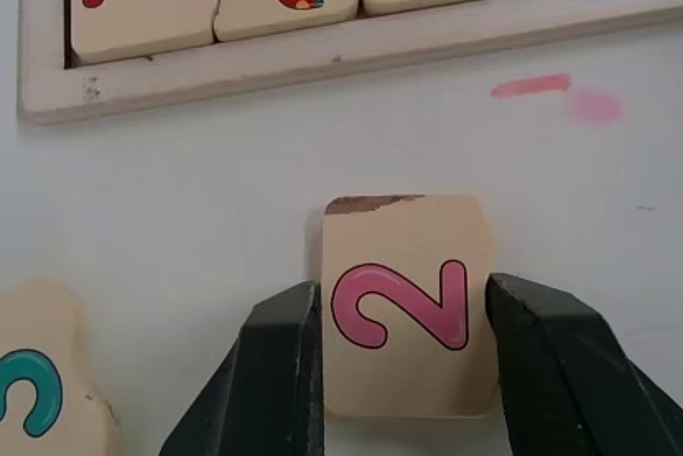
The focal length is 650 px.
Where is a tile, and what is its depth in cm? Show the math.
Position in the image: (408, 346)
Edge pixels: (407, 197), (410, 417)
Apparent size = sqrt((410 - 407)**2 + (417 - 197)**2) = 220 px
Real size ~ 3.4 cm
Depth = focal length * real size / apparent size = 650 * 3.4 / 220 = 10.0 cm
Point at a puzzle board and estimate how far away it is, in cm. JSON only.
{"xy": [61, 91], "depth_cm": 11.8}
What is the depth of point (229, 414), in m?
0.067
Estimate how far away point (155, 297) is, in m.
0.106
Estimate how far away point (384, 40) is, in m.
0.118
